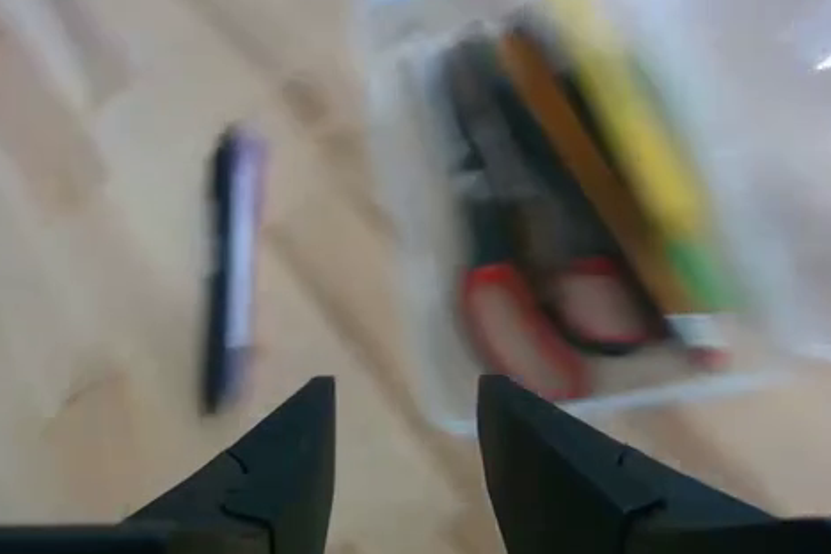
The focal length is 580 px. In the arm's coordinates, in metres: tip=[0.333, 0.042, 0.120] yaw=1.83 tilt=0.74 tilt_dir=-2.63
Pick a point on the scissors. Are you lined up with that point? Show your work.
Scissors: at (542, 247)
Spot straight below the gripper: (464, 467)
Offset right in the picture ≈ 0.038 m
Offset up in the picture ≈ 0.090 m
Picture right, in the arm's axes = (cos(yaw), sin(yaw)) = (cos(1.83), sin(1.83)) = (-0.256, 0.967)
Picture up, in the arm's axes = (-sin(yaw), cos(yaw)) = (-0.967, -0.256)
Move = offset right × picture right + offset up × picture up = 0.038 × (-0.256, 0.967) + 0.090 × (-0.967, -0.256) = (-0.097, 0.014) m
Target = tip + move = (0.333, 0.042) + (-0.097, 0.014) = (0.236, 0.056) m
Length of the move = √((-0.097)² + 0.014²) = 0.098 m
Lined up (within 0.02 m)? 0.098 ≥ 0.02, so no
